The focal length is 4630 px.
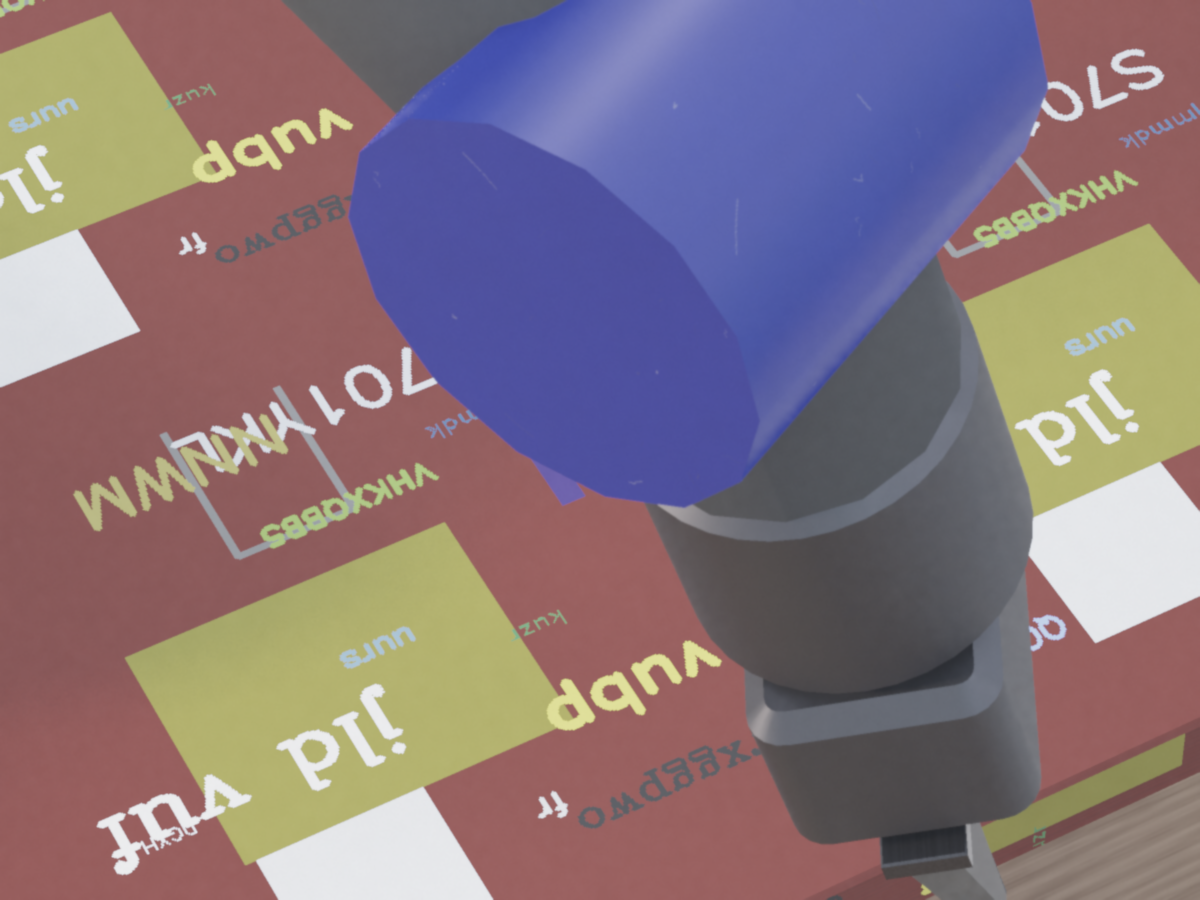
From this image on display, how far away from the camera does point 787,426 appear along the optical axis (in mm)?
809

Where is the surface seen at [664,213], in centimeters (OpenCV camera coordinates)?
(1.1, -3.9, 76.8)

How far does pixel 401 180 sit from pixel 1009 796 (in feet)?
0.689

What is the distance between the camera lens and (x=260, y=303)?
1.574 metres

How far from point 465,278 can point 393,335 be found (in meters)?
0.753

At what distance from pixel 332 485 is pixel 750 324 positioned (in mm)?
755

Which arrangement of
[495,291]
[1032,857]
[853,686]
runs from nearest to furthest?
[495,291]
[853,686]
[1032,857]

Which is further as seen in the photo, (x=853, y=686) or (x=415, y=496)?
(x=415, y=496)

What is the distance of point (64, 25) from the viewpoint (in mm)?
1662

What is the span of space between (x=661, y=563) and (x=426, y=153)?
71.2cm

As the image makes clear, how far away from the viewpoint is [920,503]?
0.868 m

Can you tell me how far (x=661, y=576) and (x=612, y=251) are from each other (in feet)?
2.358

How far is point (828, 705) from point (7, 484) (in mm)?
661

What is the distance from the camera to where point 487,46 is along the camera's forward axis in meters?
0.797

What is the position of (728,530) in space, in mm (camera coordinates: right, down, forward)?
(24, 15, 868)

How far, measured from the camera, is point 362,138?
162.2 centimetres

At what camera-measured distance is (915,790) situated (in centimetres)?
92.9

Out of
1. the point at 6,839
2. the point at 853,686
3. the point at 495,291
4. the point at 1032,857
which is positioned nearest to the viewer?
the point at 495,291

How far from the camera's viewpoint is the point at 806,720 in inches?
35.93

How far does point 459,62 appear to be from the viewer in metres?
0.801

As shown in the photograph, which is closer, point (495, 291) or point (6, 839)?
point (495, 291)

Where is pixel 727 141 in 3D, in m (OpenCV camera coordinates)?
(0.021, -0.052, 0.778)
